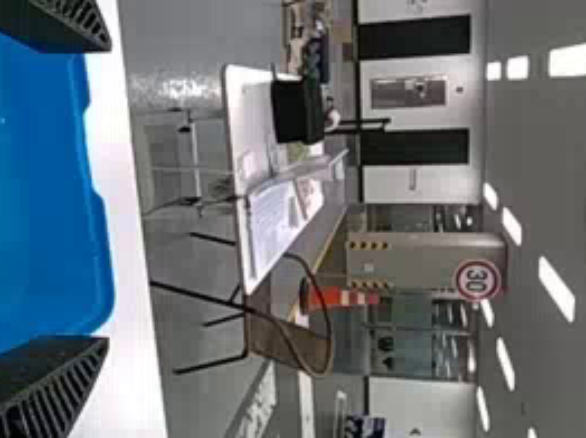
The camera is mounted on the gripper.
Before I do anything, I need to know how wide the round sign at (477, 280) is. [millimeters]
~448 mm.
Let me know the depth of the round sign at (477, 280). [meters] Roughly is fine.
~4.88 m.
